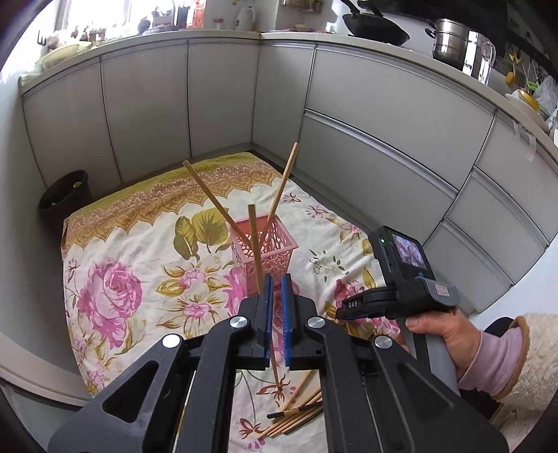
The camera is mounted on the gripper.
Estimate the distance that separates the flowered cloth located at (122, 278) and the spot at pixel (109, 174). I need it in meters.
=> The flowered cloth located at (122, 278) and the spot at pixel (109, 174) are 0.779 m apart.
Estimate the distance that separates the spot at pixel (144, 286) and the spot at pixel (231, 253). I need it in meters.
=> The spot at pixel (144, 286) and the spot at pixel (231, 253) are 0.172 m apart.
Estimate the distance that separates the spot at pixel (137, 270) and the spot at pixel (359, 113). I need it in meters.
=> The spot at pixel (137, 270) and the spot at pixel (359, 113) are 0.847 m apart.
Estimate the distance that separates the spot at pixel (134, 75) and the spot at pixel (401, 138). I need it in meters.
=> The spot at pixel (134, 75) and the spot at pixel (401, 138) are 1.083 m apart.
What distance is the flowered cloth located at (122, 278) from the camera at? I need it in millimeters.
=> The flowered cloth located at (122, 278) is at a depth of 302 mm.
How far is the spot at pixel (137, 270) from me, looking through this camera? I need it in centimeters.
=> The range from the camera to the spot at pixel (137, 270) is 32.1 cm.
